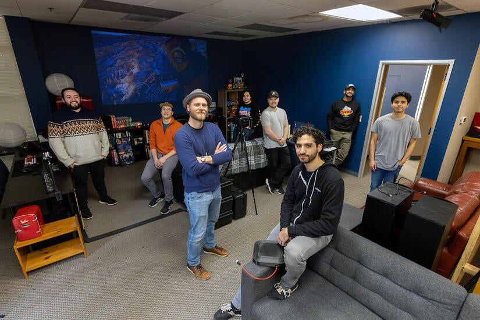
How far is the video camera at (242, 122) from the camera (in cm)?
330.1
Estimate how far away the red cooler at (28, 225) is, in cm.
225.8
